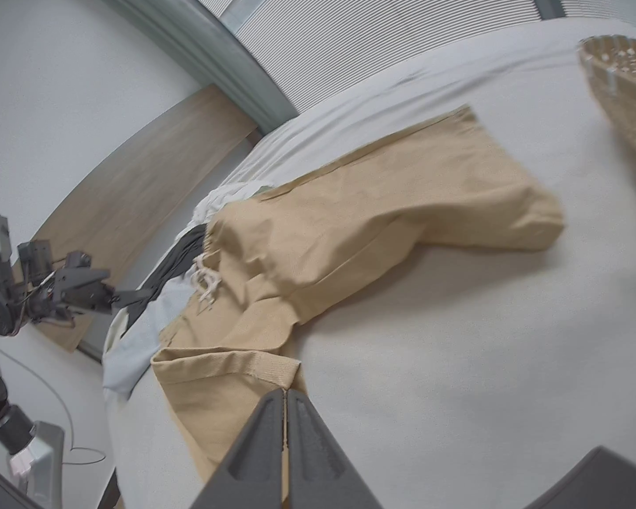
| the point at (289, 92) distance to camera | 115 centimetres. |
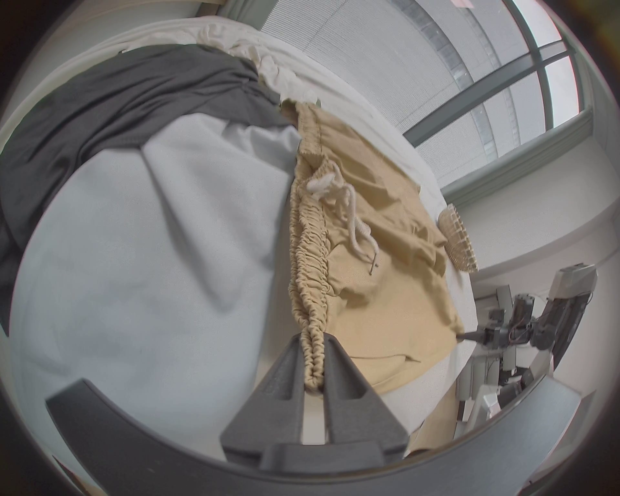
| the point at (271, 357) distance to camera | 10 centimetres. |
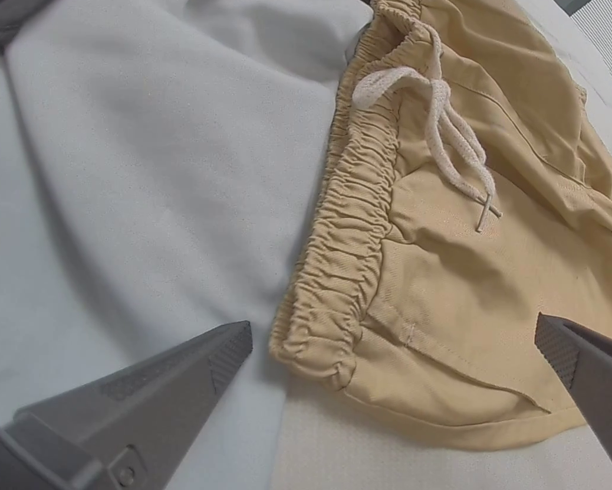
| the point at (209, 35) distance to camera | 10 centimetres. |
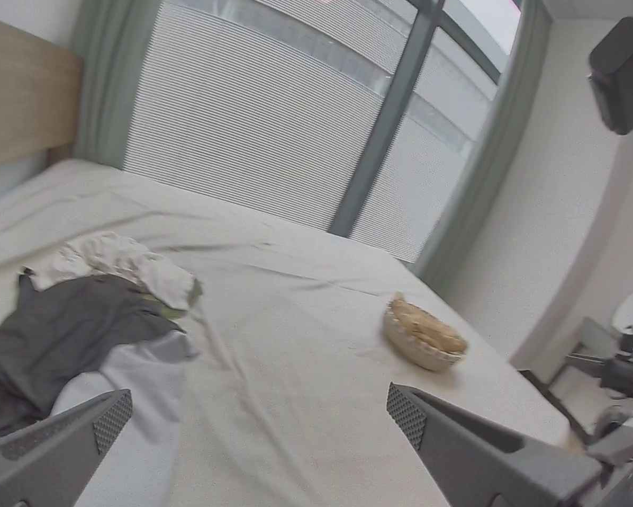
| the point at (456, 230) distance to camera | 200 centimetres. |
